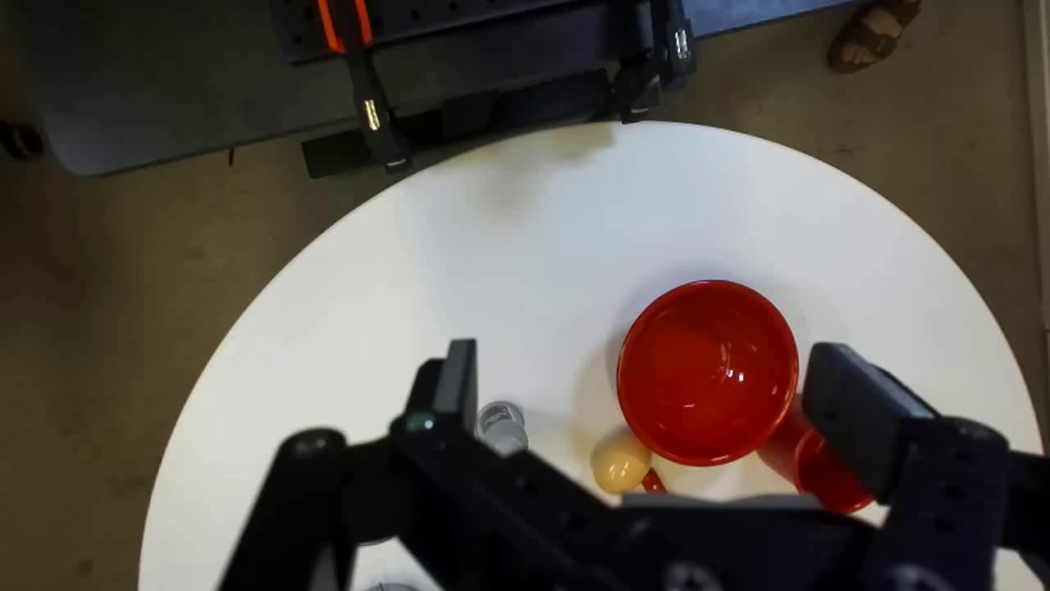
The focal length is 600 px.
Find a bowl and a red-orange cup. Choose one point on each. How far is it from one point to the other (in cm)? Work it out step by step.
Bowl: pixel (709, 354), depth: about 57.7 cm
Red-orange cup: pixel (796, 452), depth: about 52.8 cm
Gap across the image: about 10.3 cm
Depth gap = 57.7 - 52.8 = 4.9 cm
Distance = sqrt(gap across the image^2 + depth gap^2) = sqrt(10.3^2 + 4.9^2) = 11.4 cm
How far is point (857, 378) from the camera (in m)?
0.140
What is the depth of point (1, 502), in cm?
130.1
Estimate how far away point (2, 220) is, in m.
1.230
